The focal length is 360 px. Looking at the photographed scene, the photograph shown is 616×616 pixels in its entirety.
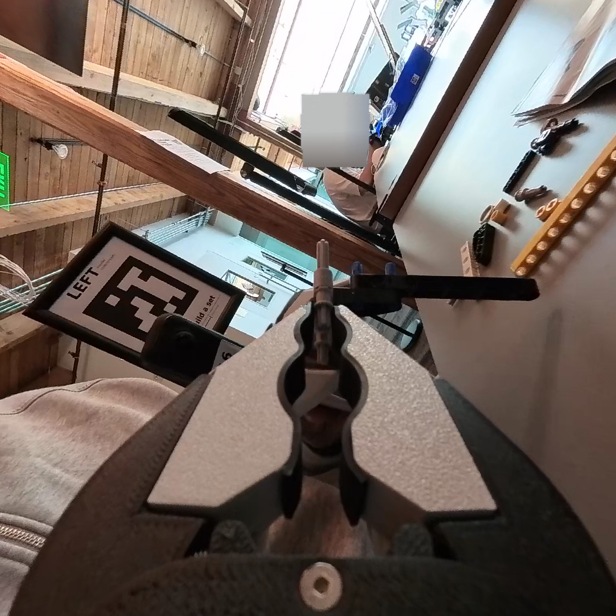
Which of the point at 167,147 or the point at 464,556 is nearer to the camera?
the point at 464,556

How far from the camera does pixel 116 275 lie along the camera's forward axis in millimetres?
727

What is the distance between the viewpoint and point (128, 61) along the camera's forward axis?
4.04m

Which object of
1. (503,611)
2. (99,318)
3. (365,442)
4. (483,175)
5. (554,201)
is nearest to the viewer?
(503,611)

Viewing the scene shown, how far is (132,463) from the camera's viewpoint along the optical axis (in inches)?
2.77

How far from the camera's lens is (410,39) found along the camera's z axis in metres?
4.96

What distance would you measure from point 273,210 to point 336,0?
4.94 meters

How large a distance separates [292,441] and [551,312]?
0.15 meters

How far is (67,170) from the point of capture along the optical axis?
3.83 metres

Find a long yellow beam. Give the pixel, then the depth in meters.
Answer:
[599, 171], 0.172 meters

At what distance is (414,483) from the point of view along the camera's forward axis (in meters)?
0.06

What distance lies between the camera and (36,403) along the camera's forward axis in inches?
12.51

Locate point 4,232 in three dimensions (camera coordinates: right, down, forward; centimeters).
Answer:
(-235.5, -56.2, 297.4)

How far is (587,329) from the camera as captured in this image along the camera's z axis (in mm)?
138

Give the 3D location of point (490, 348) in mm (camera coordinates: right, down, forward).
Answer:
(103, 24, 195)

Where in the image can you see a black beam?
(442,288)

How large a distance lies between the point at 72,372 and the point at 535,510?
527.1 centimetres

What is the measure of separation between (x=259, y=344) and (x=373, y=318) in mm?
2739

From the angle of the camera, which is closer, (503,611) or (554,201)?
(503,611)
